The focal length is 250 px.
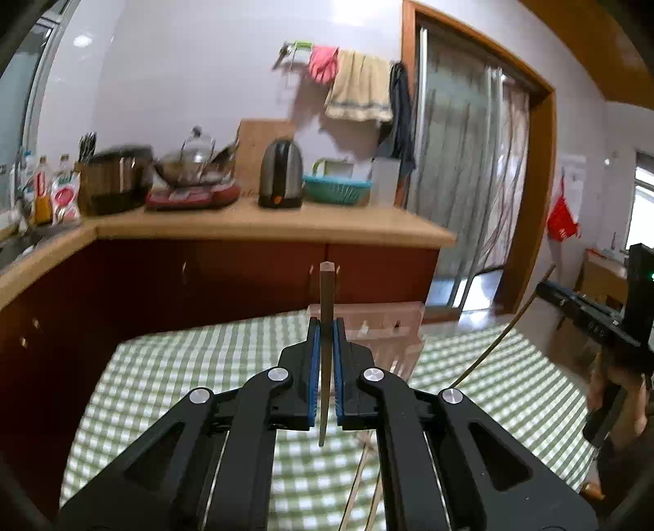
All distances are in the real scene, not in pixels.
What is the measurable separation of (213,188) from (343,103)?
0.686 metres

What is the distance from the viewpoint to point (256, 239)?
633mm

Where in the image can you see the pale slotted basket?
(388, 326)

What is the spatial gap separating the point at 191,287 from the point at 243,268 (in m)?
0.172

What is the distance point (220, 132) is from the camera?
0.977 metres

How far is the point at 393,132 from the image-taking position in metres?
1.019

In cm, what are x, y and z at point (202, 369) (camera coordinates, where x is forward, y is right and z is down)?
(38.5, -22.3, 19.0)

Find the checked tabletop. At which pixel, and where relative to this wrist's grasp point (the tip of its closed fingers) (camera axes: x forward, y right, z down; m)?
(184, 367), offset (0.247, -0.260, 0.154)

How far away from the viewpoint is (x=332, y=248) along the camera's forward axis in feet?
2.238

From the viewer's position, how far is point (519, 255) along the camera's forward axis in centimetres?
175.3

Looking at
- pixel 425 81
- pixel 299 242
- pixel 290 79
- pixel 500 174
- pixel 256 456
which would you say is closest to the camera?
pixel 256 456

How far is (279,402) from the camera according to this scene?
0.065m

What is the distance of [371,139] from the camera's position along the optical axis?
1.111 meters

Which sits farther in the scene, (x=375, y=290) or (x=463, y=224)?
(x=463, y=224)

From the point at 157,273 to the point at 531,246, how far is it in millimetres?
2429

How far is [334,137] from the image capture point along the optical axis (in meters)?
1.084

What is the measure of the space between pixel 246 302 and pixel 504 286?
226.3 centimetres

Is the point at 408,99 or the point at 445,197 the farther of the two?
the point at 445,197

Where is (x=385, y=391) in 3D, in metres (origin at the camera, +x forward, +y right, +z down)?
(0.066, 0.017, 0.038)
